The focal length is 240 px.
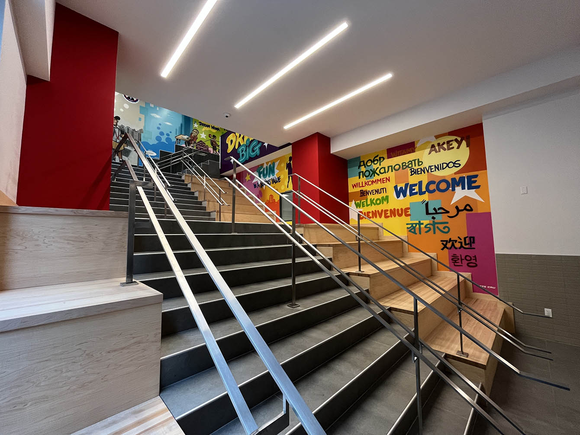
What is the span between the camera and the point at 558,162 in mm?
3133

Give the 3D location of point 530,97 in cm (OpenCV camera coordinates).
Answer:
(329, -165, 328)

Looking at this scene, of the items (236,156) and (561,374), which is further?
(236,156)

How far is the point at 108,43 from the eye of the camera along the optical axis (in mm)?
2643

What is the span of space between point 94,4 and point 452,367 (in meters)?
4.12

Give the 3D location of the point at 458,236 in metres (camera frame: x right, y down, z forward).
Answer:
(2.85, 0.32, 4.06)

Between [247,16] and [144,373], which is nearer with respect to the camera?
[144,373]

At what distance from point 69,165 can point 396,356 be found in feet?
11.6

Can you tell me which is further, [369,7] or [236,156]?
[236,156]

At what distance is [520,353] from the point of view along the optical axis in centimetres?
303

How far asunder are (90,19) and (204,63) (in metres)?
1.17

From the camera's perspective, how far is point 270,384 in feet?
4.59

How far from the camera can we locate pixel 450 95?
375cm

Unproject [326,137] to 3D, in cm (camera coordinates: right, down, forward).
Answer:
(82, -178, 534)

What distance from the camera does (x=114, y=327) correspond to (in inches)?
37.5

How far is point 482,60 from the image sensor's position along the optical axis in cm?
303

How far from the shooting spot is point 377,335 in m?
2.27

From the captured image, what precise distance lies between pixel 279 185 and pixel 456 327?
579 cm

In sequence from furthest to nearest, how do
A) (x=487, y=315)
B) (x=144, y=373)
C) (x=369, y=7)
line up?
(x=487, y=315) → (x=369, y=7) → (x=144, y=373)

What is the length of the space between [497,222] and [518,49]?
2.23 metres

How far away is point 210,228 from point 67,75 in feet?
6.74

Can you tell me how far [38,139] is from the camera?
7.16 ft

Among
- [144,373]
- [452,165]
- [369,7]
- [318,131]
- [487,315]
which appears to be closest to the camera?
[144,373]
